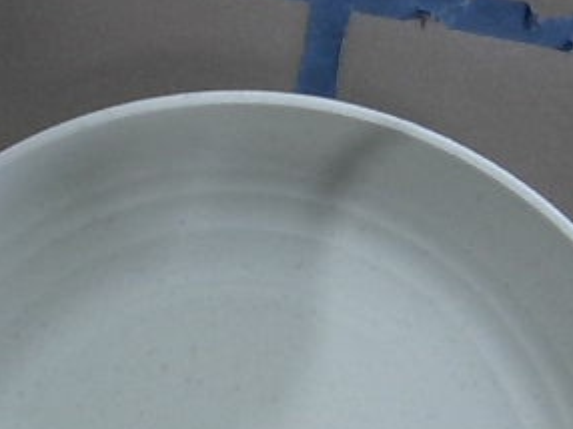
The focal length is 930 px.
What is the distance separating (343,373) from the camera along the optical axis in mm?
220

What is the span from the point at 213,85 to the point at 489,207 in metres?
0.070

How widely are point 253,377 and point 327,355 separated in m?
0.018

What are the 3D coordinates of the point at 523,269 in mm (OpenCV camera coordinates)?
(52, 12, 214)

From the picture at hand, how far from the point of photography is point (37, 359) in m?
0.210

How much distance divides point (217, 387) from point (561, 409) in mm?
79

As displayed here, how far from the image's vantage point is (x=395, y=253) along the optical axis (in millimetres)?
220

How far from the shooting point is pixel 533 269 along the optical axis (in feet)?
0.698

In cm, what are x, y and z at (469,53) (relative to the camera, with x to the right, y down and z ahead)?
(4.4, -3.9, 23.3)

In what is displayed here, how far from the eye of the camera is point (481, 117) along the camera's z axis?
9.14 inches

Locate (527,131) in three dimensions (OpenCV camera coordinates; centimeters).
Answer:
(5.8, -2.0, 23.3)

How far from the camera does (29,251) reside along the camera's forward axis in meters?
0.206

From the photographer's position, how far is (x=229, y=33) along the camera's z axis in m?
0.226

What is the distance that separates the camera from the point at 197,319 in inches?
8.53

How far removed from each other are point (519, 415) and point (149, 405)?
3.37 inches

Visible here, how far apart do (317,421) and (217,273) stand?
0.136 ft

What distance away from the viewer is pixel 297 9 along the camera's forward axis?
0.229m

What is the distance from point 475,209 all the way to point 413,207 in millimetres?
13
